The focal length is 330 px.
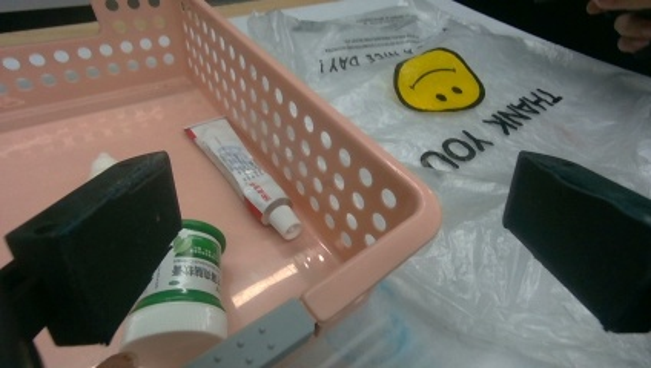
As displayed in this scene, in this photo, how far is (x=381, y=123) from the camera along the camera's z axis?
0.298 metres

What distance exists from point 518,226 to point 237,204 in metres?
0.171

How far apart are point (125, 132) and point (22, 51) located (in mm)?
85

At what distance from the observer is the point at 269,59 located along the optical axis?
19.0cm

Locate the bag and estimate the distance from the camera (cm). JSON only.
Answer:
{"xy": [475, 253], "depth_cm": 21.2}

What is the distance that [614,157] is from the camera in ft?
0.980

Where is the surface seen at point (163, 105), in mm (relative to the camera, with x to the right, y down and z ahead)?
(-137, -67, 280)

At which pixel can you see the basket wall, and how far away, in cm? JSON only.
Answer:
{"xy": [369, 190], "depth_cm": 15.2}

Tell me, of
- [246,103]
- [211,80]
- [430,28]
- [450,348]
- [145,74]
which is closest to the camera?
[450,348]

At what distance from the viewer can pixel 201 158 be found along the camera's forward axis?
0.794ft

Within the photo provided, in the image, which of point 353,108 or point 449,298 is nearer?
point 449,298

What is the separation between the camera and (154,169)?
75mm

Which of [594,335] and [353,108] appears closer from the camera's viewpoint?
[594,335]

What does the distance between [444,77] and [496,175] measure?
148 millimetres

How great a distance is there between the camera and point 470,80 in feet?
1.209

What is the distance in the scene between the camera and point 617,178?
0.914 ft

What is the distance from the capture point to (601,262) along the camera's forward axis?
0.063 meters

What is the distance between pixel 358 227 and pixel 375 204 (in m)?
0.022

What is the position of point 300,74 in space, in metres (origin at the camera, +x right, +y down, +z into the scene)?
(-0.026, -0.110, 0.332)

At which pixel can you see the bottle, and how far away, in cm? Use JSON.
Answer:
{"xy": [180, 299], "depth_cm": 13.5}
